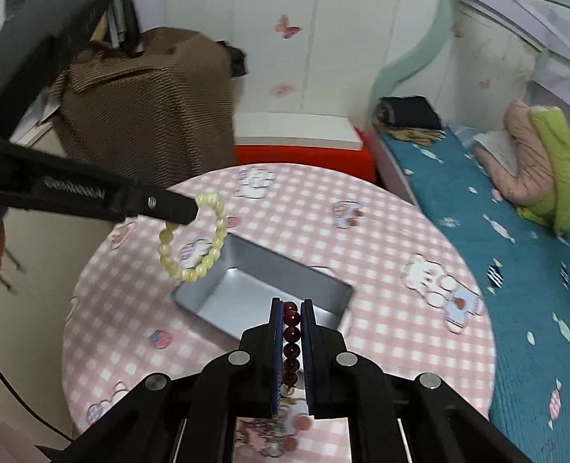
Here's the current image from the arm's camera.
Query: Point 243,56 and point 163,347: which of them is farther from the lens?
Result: point 243,56
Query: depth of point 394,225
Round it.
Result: approximately 39 cm
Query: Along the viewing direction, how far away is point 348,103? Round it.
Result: approximately 134 cm
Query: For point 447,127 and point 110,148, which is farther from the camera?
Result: point 447,127
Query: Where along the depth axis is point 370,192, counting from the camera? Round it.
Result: approximately 44 cm
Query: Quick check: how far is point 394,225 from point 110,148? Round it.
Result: approximately 81 cm
